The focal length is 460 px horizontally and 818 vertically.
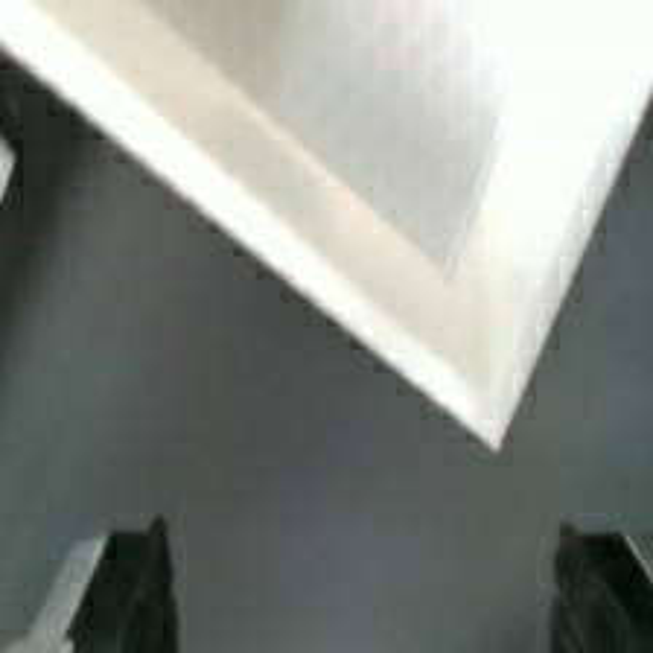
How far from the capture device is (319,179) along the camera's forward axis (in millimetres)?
119

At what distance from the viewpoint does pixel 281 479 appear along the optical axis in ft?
0.477

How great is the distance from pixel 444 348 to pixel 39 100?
108 millimetres

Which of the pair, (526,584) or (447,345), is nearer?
(447,345)

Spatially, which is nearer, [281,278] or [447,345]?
[447,345]

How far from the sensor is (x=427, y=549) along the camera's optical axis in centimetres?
15.1

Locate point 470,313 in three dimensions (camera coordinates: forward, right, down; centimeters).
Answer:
(11.4, 3.5, -0.1)

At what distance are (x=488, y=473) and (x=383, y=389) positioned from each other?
0.038m

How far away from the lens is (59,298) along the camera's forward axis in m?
0.132

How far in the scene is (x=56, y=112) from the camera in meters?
0.120

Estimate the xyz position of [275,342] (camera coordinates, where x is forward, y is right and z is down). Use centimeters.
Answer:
(13.5, -1.6, 0.3)

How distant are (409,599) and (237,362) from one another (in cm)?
7.4

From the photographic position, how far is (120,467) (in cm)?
14.4

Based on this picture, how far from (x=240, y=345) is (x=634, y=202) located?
0.111 metres

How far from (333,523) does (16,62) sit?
114mm

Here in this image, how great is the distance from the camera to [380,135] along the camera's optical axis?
119mm

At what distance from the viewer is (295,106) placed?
0.385ft

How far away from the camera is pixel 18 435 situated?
142 millimetres

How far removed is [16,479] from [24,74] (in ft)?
0.238

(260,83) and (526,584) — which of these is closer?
(260,83)

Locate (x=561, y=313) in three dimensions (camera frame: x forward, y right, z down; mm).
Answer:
(133, 66, -1)
